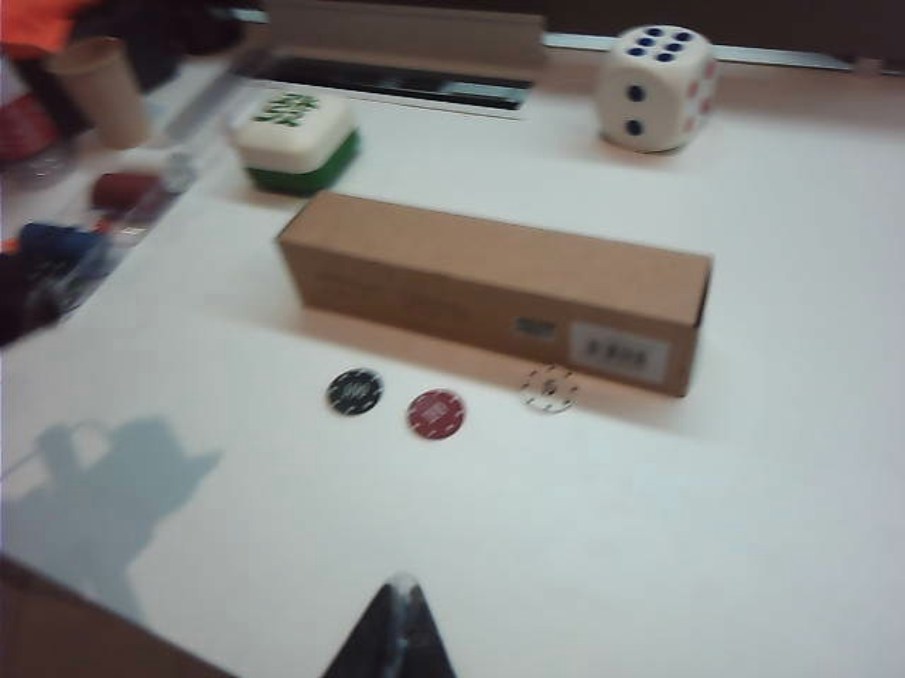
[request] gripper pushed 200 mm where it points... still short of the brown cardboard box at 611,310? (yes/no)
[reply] yes
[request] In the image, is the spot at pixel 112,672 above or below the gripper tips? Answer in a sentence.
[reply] The spot at pixel 112,672 appears below the gripper tips in the image.
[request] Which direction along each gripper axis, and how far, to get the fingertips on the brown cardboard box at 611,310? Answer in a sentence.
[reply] In the gripper's own frame, the offset from the fingertips to the brown cardboard box at 611,310 is 93 mm right, 104 mm down and 273 mm forward.
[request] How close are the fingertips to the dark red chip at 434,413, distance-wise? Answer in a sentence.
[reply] The dark red chip at 434,413 sits 329 mm from the gripper's fingertips.
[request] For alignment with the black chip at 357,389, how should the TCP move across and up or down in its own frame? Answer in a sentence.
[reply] The sideways and vertical offset from the gripper's axis to the black chip at 357,389 is 69 mm left and 182 mm down.
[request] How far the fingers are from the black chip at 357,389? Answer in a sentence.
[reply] The gap between the jaw tips and the black chip at 357,389 is about 356 mm.
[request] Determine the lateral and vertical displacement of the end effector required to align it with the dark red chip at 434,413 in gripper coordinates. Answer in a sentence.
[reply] The in-plane displacement from the gripper axis to the dark red chip at 434,413 amounts to 14 mm left and 183 mm down.
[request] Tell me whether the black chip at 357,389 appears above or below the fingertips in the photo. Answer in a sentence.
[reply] In the photo, the black chip at 357,389 is above the fingertips.
